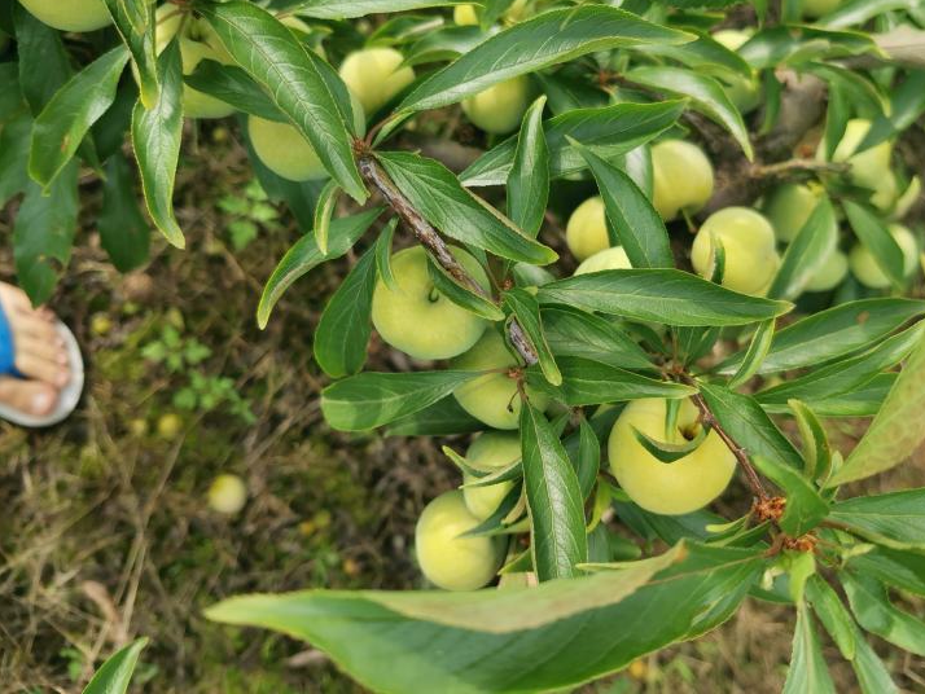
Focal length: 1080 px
Q: Identify the one closer to the camera: the green leaf at x=536, y=51 or the spot at pixel x=739, y=246. Use a full sentence.
A: When the green leaf at x=536, y=51 and the spot at pixel x=739, y=246 are compared by distance to the camera, the closer is the green leaf at x=536, y=51.
Q: Work out how far the thin twig at x=437, y=246 is from the green leaf at x=536, y=51. Use a full sentence.
A: The thin twig at x=437, y=246 and the green leaf at x=536, y=51 are 79 millimeters apart.
Q: Could you estimate how far the thin twig at x=437, y=246 is from the camera? Use a full sentence.
A: The range from the camera to the thin twig at x=437, y=246 is 392 millimeters.
